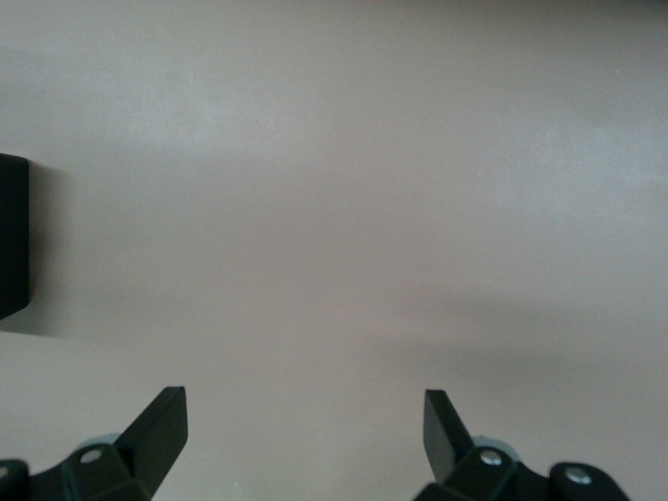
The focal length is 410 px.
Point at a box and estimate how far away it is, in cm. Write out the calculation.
Location: (14, 234)
Endpoints: (15, 156), (15, 312)
Apparent span = 312 - 156 = 156 px
Physical span ≈ 22.0 cm
Distance from the camera = focal length × physical span / apparent span = 410 × 22.0 / 156 = 57.8 cm
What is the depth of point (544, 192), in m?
0.550
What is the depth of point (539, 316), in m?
0.578
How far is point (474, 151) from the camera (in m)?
0.545
